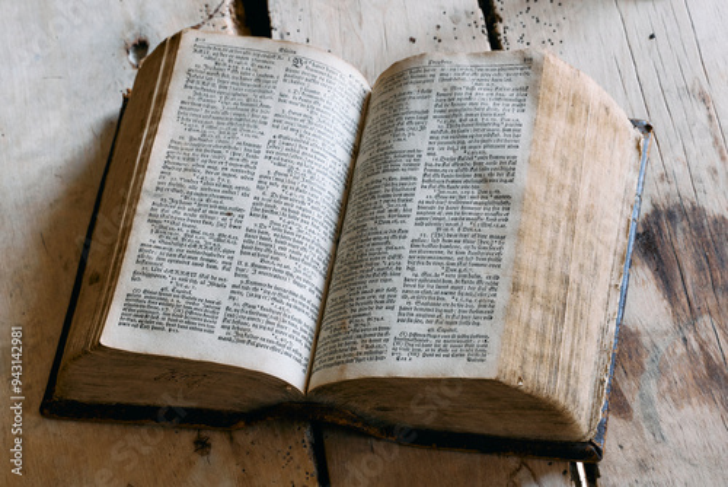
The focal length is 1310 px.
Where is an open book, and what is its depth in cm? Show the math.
Position in the image: (354, 245)
Opposite edges: (88, 254), (625, 232)
Apparent size = √((625 − 88)² + (254 − 232)²) = 537 px
Actual size ≈ 25.2 cm
Distance from the camera = focal length × actual size ÷ apparent size = 1310 × 25.2 ÷ 537 = 61.5 cm
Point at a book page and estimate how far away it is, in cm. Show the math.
Position in the image: (240, 206)
Opposite edges: (200, 357), (284, 43)
Apparent size = √((284 − 200)² + (357 − 43)²) = 325 px
Actual size ≈ 15.5 cm
Distance from the camera = focal length × actual size ÷ apparent size = 1310 × 15.5 ÷ 325 = 62.5 cm
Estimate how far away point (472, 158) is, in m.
0.620
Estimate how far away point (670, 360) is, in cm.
64.2
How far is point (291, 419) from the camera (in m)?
0.632
